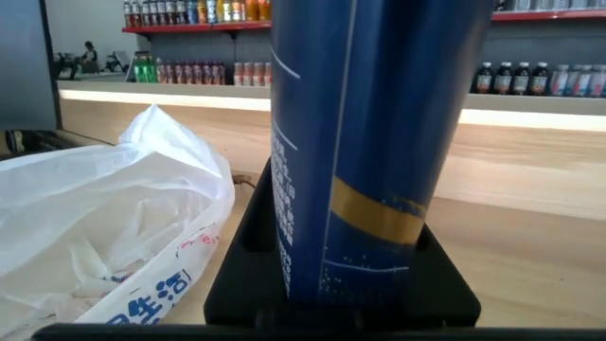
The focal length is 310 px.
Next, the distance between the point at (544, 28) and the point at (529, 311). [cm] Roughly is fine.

185

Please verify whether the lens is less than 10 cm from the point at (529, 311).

no

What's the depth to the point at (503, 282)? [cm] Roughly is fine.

32

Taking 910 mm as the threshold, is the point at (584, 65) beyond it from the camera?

yes

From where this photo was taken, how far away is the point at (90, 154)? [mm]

318

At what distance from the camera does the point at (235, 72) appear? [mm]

2034

